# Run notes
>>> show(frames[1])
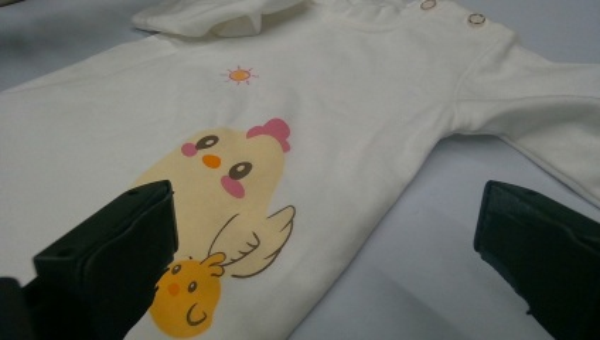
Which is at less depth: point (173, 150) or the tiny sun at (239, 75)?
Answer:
Point (173, 150).
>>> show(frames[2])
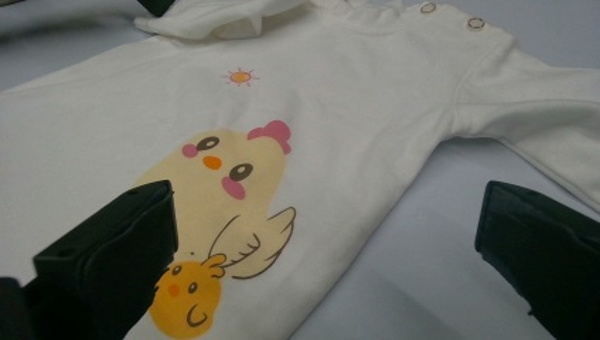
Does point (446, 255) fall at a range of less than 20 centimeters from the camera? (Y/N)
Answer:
Y.
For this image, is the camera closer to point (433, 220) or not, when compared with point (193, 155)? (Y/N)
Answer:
Y.
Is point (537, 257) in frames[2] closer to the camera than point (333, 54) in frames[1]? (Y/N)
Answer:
Y.
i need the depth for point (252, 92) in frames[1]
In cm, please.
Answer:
Roughly 20.8 centimeters.
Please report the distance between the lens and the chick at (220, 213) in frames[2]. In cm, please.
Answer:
Roughly 14.3 centimeters.
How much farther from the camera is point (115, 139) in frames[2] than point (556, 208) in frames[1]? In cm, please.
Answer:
11.9 centimeters.
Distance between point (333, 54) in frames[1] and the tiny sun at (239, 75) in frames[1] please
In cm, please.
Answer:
Roughly 7.2 centimeters.
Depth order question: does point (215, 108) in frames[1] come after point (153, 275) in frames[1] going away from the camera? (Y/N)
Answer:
Y.
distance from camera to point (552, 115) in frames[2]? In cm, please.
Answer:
Roughly 14.7 centimeters.
